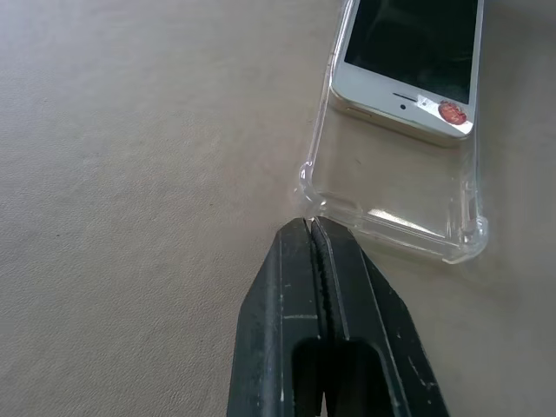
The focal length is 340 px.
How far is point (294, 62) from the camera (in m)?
0.132
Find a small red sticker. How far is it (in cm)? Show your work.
Location: (448, 110)
Endpoints: (441, 102), (462, 124)
Apparent size = √((462 - 441)² + (124 - 102)²) = 30 px
Physical size ≈ 1.1 cm
Depth = focal length · physical size / apparent size = 340 · 1.1 / 30 = 12.5 cm
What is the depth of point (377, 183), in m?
0.113
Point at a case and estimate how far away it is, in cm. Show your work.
Location: (404, 191)
Endpoints: (316, 120), (478, 169)
Apparent size = √((478 - 316)² + (169 - 120)²) = 169 px
Physical size ≈ 6.0 cm
Depth = focal length · physical size / apparent size = 340 · 6.0 / 169 = 12.1 cm
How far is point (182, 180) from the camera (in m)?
0.106
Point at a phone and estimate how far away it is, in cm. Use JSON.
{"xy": [379, 73], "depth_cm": 12.2}
